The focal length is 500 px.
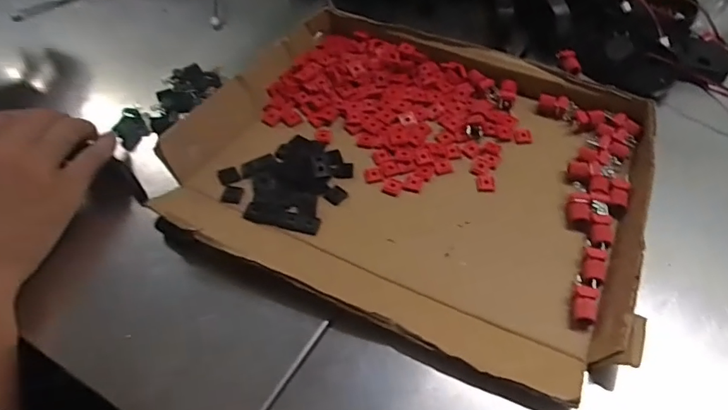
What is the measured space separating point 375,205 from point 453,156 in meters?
0.08

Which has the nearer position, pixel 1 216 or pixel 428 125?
pixel 1 216

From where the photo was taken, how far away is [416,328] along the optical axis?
0.995 ft

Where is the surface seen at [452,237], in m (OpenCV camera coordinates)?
(0.064, 0.024, 0.352)

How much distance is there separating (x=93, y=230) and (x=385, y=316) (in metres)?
0.22

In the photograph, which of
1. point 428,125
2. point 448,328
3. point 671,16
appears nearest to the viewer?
point 448,328

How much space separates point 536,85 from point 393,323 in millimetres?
247

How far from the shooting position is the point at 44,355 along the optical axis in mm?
329

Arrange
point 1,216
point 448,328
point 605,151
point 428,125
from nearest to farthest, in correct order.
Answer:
point 448,328 → point 1,216 → point 605,151 → point 428,125

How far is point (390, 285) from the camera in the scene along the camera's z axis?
0.33 m

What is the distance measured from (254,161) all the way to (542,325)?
0.24 meters

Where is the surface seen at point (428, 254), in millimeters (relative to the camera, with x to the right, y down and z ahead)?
(46, 35, 346)

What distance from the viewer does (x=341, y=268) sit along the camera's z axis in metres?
0.34

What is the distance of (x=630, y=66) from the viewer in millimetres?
435

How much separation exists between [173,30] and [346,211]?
1.022 feet

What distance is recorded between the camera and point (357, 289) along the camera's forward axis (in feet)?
1.06

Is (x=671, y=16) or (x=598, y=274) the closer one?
(x=598, y=274)

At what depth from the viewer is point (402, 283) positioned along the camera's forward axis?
329 millimetres

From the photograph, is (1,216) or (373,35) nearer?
(1,216)

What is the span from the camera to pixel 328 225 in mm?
358

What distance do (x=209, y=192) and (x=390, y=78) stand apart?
0.613 feet

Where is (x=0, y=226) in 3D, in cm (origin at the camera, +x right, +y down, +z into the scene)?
(-22.4, 1.3, 33.7)

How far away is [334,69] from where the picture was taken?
17.59 inches
